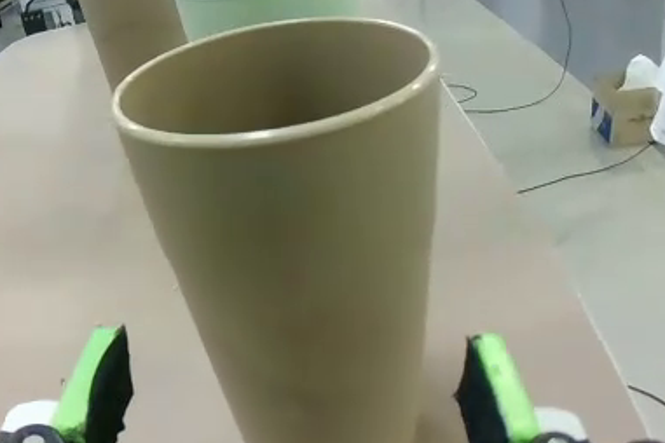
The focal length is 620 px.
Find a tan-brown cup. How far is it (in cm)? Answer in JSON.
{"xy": [280, 140], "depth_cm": 12.5}
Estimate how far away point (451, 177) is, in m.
0.397
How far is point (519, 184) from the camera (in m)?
1.941
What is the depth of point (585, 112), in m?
2.301
